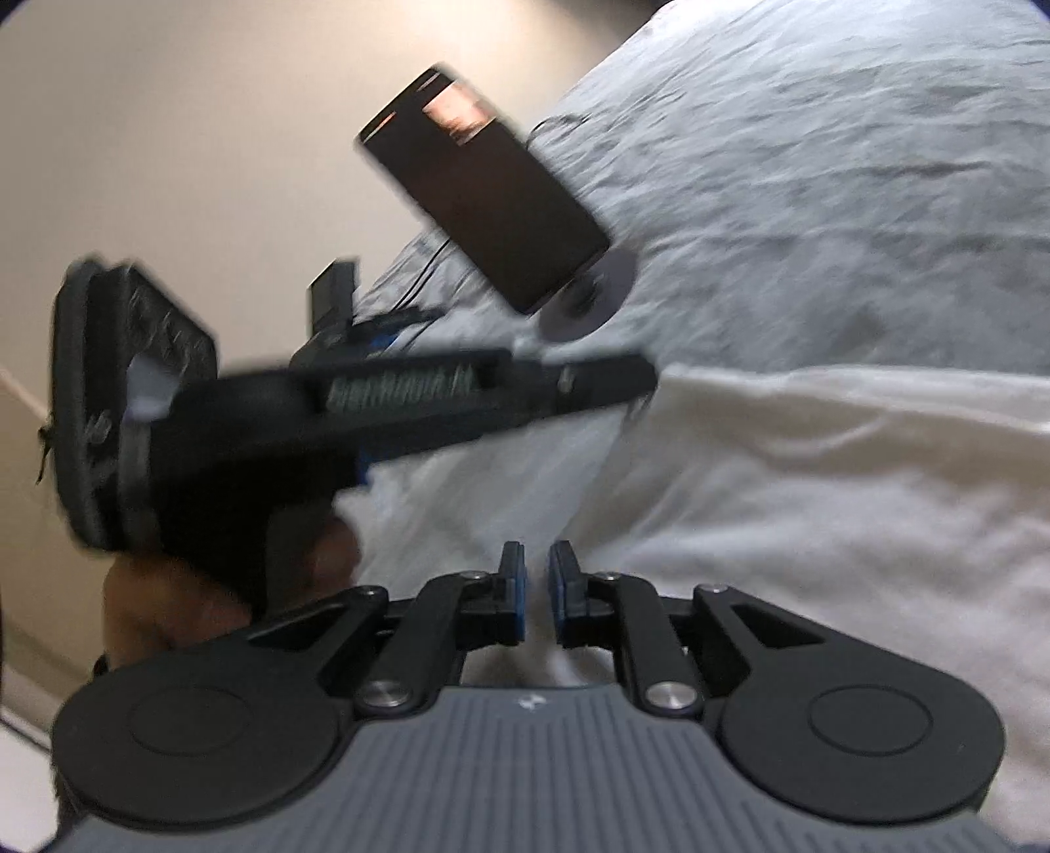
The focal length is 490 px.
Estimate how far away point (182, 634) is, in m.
0.108
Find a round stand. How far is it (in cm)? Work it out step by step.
Position in the image: (596, 294)
Opposite edges: (544, 339), (636, 259)
Apparent size = sqrt((636 - 544)^2 + (339 - 259)^2) = 122 px
Physical size: about 8.2 cm
Distance from the camera = focal length * physical size / apparent size = 490 * 8.2 / 122 = 32.9 cm
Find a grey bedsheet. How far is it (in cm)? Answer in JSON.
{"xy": [825, 182], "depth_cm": 20.7}
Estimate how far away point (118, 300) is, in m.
0.098
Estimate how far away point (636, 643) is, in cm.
6.8
